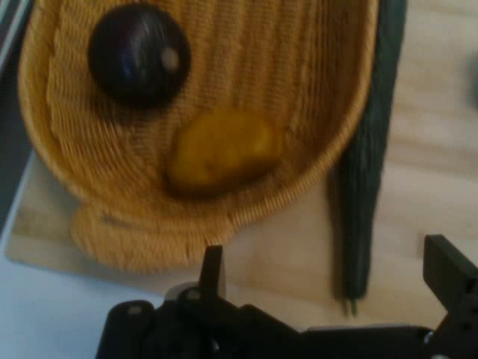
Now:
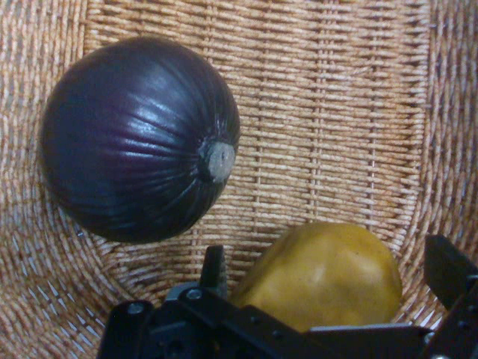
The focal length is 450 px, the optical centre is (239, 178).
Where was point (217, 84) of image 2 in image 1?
[174, 26]
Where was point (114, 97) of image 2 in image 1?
[120, 20]
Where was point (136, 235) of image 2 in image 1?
[125, 92]
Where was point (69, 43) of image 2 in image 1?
hidden
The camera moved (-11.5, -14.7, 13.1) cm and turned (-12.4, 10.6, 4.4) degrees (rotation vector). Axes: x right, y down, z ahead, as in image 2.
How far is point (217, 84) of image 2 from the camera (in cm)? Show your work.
Same point in image 1: (174, 26)
Lens distortion: small
With the camera's turn undone = (174, 26) rotated by (12.4, -10.6, -4.4) degrees = (55, -95)
Shift in y = -95 - 84 = -179 px
Pixels from centre = -95 - 178 = -273 px
Depth = (focal length * move down - pixels from centre * move ahead) / shift = (450 * (-14.7) - (-273) * 13.1) / (-179) = (-6615 - (-3576.3)) / (-179) = -3038.7 / (-179) = 17.0 cm
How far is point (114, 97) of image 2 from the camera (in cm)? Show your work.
Same point in image 1: (120, 20)
Lens distortion: small
With the camera's turn undone = (120, 20) rotated by (12.4, -10.6, -4.4) degrees = (-14, -103)
Shift in y = -103 - 97 = -200 px
Pixels from centre = -103 - 178 = -281 px
Depth = (focal length * move down - pixels from centre * move ahead) / shift = (450 * (-14.7) - (-281) * 13.1) / (-200) = (-6615 - (-3681.1)) / (-200) = -2933.9 / (-200) = 14.7 cm
